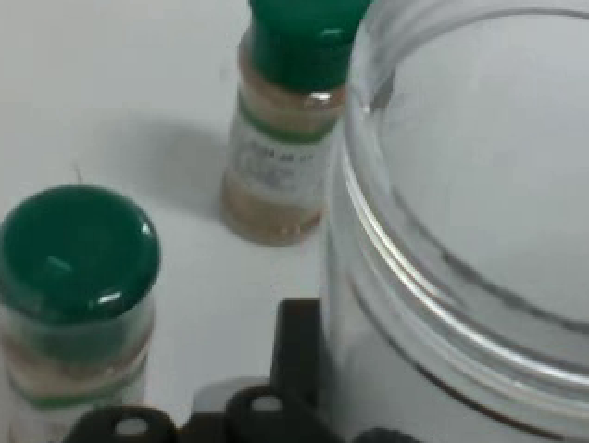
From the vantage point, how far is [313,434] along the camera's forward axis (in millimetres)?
135

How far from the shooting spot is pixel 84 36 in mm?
420

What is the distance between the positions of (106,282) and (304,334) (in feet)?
0.274

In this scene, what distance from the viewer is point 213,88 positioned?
41.5 centimetres

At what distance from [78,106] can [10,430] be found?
0.132 m

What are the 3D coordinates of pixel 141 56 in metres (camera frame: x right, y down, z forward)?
(-0.057, -0.062, 0.419)

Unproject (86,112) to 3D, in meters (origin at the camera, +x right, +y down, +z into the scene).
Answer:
(-0.074, -0.039, 0.400)

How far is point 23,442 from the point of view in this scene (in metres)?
0.301

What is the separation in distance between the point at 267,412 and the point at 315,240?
0.242m

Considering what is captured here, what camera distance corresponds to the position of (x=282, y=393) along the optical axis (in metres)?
0.146

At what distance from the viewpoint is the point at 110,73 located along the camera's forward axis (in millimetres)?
412

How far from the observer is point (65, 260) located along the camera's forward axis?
0.800 feet

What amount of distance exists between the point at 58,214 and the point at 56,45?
18.1 centimetres

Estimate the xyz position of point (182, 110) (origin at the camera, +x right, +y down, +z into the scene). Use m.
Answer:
(-0.041, -0.040, 0.406)

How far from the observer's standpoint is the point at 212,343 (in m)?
0.354

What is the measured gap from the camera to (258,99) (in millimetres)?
323
